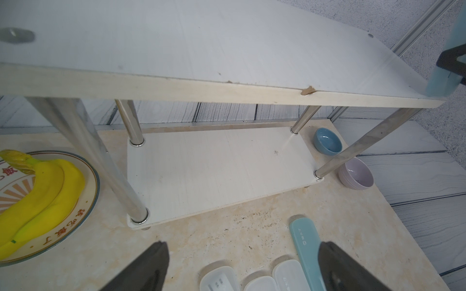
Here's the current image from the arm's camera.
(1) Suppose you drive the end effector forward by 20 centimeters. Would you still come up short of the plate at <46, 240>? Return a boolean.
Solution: false
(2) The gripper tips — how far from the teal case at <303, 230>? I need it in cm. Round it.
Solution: 40
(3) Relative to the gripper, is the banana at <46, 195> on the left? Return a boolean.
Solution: true
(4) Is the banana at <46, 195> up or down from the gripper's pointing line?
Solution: down
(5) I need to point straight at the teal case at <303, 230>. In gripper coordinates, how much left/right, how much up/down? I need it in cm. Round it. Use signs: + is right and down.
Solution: (17, 28)
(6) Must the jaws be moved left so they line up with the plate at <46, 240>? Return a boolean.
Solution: true
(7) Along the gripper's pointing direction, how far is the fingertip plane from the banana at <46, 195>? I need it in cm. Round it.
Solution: 15
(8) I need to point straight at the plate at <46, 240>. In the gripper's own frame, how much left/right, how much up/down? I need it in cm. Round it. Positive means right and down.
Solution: (-33, 16)
